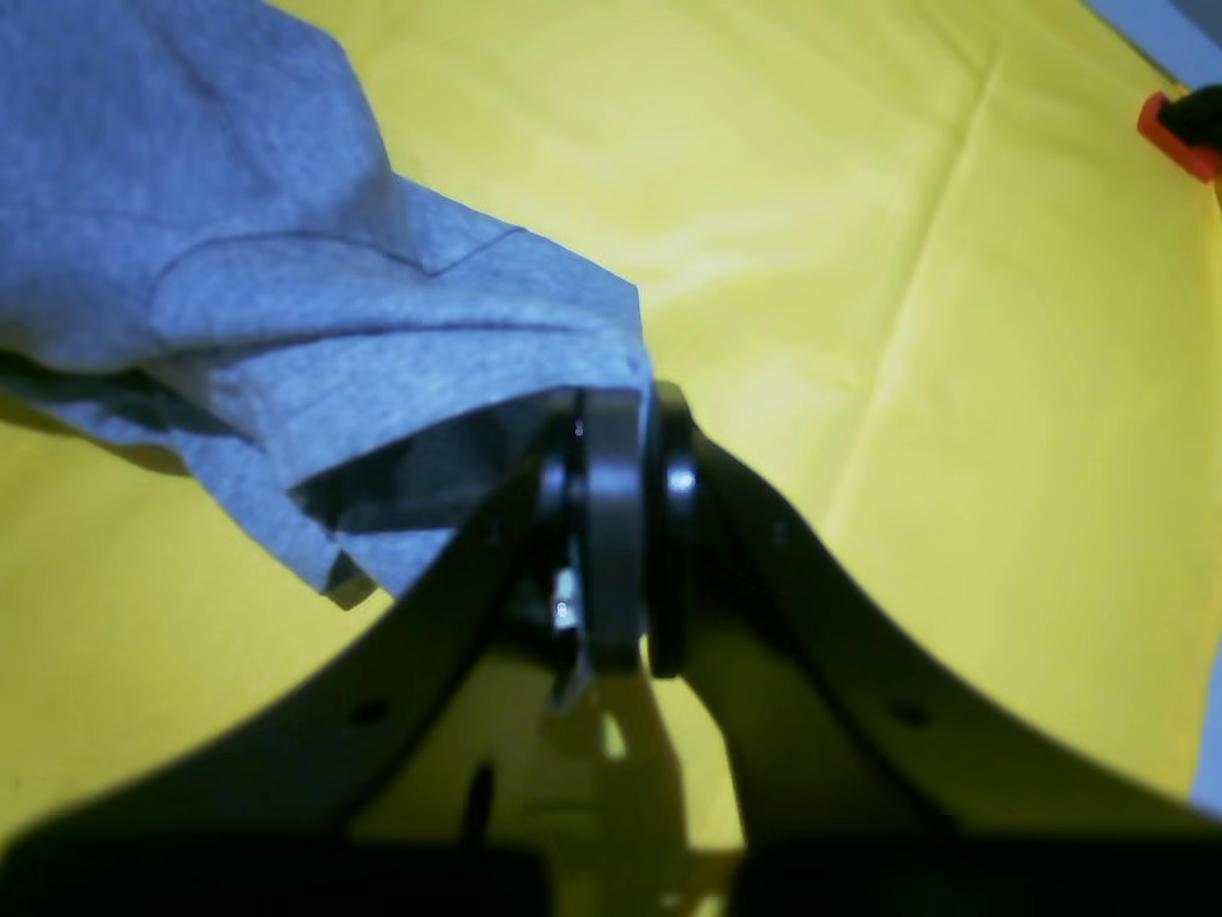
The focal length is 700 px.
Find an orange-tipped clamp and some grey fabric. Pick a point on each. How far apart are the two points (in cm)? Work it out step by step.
Orange-tipped clamp: at (1200, 161), depth ~ 38.1 cm
Grey fabric: at (120, 224), depth ~ 14.7 cm
Gap across the image ~ 43.9 cm
Depth gap = 38.1 - 14.7 = 23.4 cm
Distance = sqrt(gap across the image**2 + depth gap**2) = sqrt(43.9**2 + 23.4**2) = 49.7 cm
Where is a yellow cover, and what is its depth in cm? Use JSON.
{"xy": [968, 320], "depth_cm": 31.8}
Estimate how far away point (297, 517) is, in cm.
18.5
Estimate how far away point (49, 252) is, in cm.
14.2
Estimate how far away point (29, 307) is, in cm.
14.6
